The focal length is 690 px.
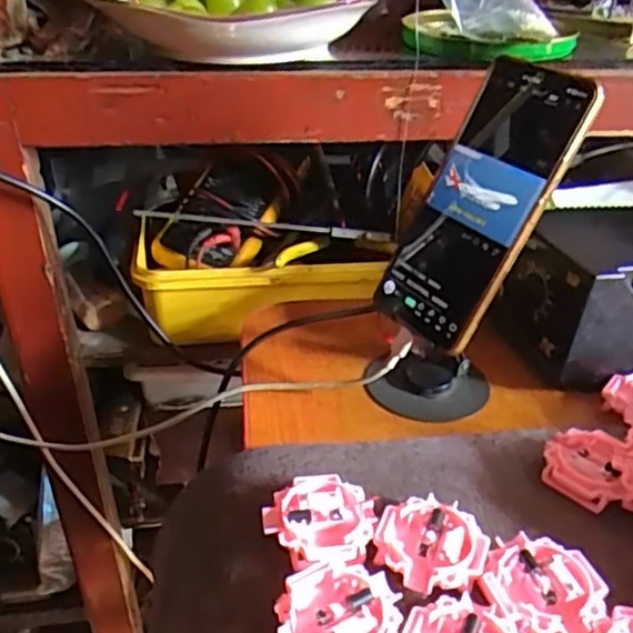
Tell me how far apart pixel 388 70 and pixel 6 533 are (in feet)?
2.569

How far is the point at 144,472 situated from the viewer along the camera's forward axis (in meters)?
0.799

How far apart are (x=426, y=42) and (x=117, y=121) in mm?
239

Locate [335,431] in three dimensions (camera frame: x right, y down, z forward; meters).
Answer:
(0.012, 0.073, 0.434)

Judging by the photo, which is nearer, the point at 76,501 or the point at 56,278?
the point at 56,278

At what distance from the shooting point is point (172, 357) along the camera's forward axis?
2.034 ft

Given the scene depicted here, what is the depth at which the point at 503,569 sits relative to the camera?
1.044ft

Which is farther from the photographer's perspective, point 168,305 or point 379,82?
point 168,305

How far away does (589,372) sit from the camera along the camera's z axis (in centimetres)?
45.6

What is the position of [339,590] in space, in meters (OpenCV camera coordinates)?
(0.010, 0.123, 0.304)

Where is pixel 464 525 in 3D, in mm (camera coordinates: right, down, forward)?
(74, 104, 337)

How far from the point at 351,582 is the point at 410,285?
19.2cm

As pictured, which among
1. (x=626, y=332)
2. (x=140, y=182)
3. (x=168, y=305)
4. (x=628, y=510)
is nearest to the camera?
(x=628, y=510)

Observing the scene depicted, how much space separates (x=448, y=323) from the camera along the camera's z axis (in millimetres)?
403

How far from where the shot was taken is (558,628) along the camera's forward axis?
29.2 centimetres

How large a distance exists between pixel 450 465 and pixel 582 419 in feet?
0.363

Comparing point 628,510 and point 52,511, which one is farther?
point 52,511

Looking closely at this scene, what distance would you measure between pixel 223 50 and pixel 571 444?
0.324 metres

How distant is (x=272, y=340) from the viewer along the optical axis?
49.8cm

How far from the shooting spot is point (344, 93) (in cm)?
48.7

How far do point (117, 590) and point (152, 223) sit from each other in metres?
0.395

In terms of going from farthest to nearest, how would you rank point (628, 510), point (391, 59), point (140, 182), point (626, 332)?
point (140, 182) > point (391, 59) > point (626, 332) > point (628, 510)

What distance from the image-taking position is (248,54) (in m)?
0.456
